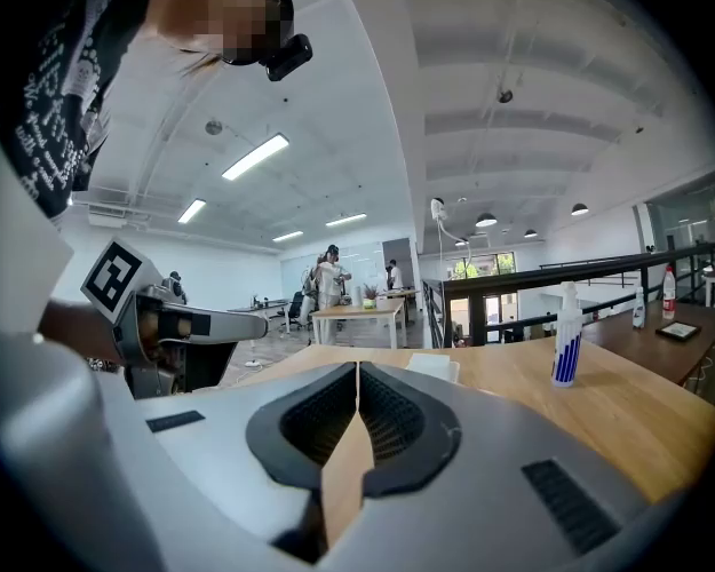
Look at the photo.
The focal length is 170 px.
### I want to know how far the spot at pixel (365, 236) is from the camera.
about 5.49 meters

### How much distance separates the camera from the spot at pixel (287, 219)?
about 5.63 meters

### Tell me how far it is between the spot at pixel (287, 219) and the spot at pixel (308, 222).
about 0.79 meters

